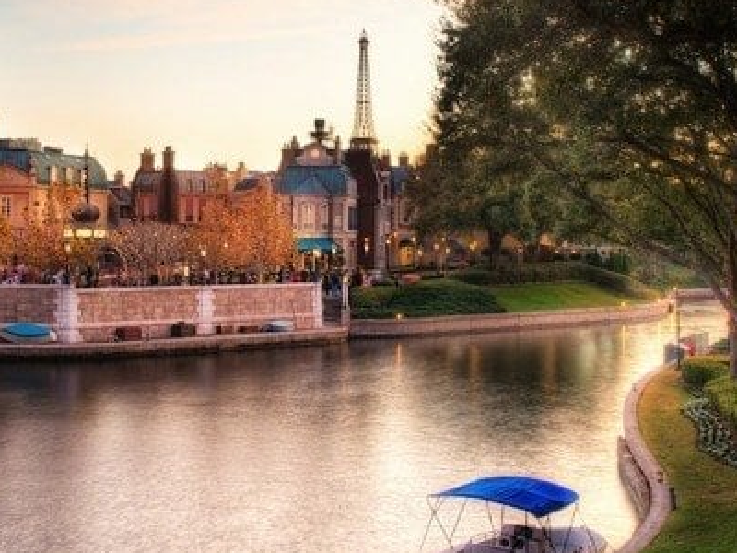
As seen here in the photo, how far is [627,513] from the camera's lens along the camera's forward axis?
98.8ft

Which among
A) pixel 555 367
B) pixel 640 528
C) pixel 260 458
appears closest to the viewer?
pixel 640 528

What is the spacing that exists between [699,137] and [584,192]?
5711 mm

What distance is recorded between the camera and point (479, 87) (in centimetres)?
3102

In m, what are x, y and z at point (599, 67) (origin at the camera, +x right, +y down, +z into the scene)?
(5.08, -4.66, 26.82)

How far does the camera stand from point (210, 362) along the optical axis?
2536 inches

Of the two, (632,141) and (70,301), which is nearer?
(632,141)

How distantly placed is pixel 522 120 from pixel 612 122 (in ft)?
17.9

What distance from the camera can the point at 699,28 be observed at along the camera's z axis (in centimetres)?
2190

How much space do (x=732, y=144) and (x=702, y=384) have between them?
11571 millimetres

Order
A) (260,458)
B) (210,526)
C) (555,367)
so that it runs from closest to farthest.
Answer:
1. (210,526)
2. (260,458)
3. (555,367)

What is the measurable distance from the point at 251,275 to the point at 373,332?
29.1ft

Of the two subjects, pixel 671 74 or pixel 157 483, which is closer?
pixel 671 74

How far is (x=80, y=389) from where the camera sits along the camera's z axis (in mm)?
52071

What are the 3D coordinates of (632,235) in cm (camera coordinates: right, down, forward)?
(960, -156, 4484)

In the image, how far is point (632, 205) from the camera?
1945 inches

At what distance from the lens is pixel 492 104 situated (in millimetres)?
33243

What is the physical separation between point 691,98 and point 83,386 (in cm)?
3210

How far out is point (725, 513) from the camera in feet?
79.1

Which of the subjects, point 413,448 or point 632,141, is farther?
point 413,448

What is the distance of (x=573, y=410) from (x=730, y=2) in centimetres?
2964

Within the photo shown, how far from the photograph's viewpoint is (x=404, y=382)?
56416 millimetres

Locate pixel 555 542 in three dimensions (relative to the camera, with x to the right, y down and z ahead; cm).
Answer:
(365, 528, 2440)
